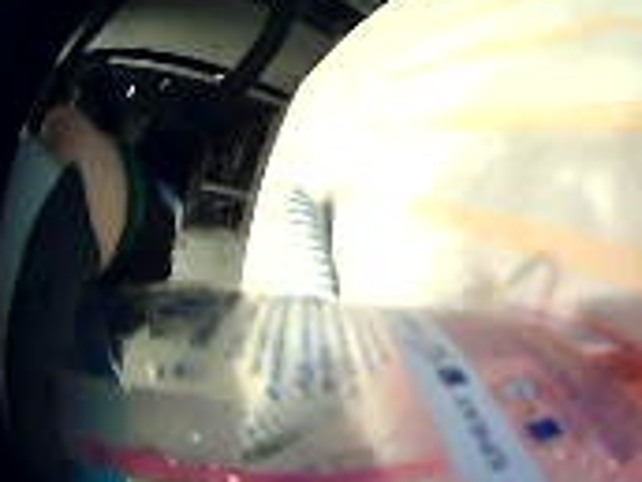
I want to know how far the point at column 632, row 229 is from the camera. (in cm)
The camera is 7.0 cm from the point at column 632, row 229.
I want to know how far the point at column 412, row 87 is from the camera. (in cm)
The camera is 25.4 cm from the point at column 412, row 87.
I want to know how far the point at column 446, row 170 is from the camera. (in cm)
The camera is 18.2 cm from the point at column 446, row 170.
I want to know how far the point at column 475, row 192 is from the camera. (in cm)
The camera is 15.4 cm from the point at column 475, row 192.
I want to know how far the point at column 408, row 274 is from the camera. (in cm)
The camera is 19.3 cm from the point at column 408, row 274.
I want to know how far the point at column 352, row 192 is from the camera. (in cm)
The camera is 30.0 cm from the point at column 352, row 192.
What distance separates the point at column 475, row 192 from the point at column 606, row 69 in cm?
Somewhere around 10.1 cm.
